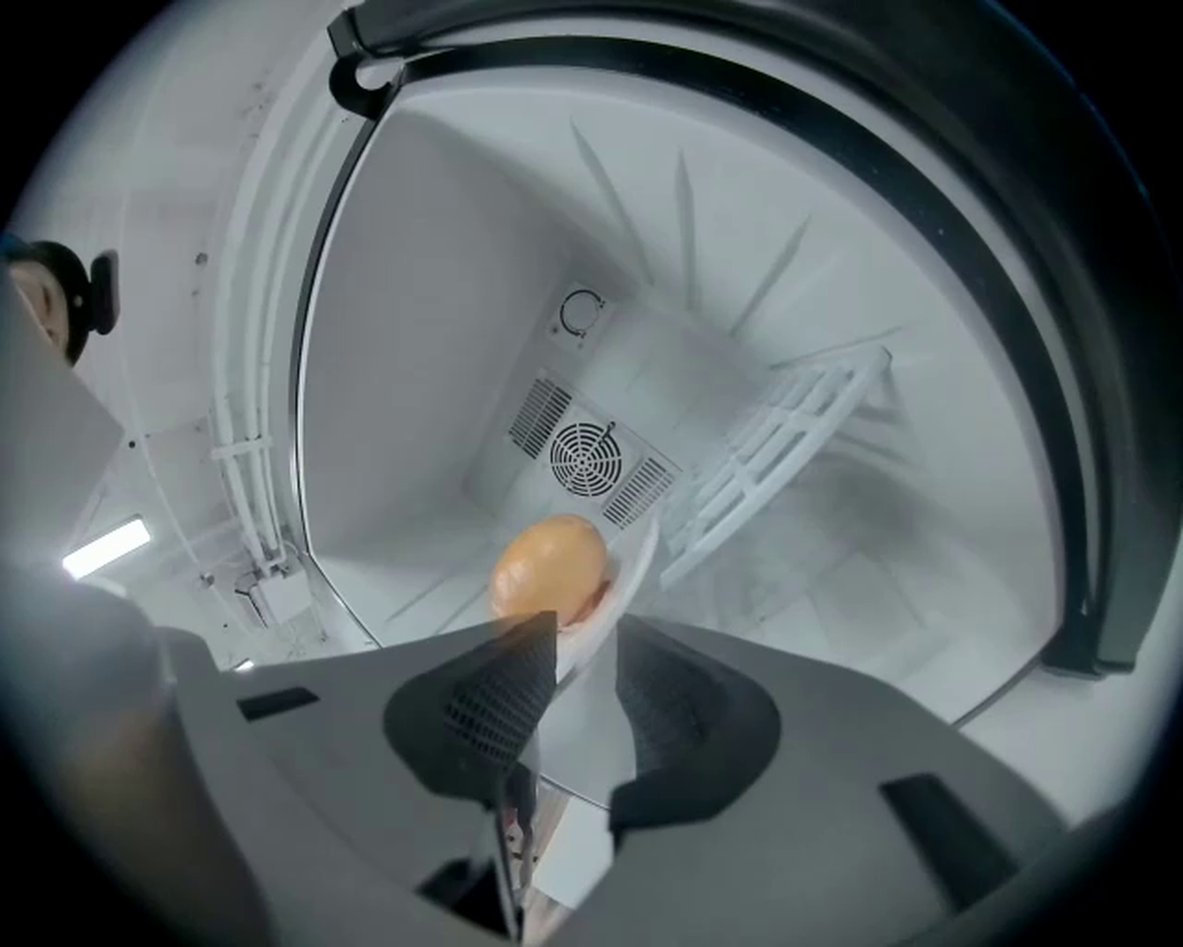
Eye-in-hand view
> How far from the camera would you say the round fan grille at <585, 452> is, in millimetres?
297 millimetres.
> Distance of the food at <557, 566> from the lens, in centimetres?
Around 14.8 centimetres.
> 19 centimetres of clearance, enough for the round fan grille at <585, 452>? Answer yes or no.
yes
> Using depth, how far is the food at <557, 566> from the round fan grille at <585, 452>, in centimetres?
My estimate is 16.8 centimetres.
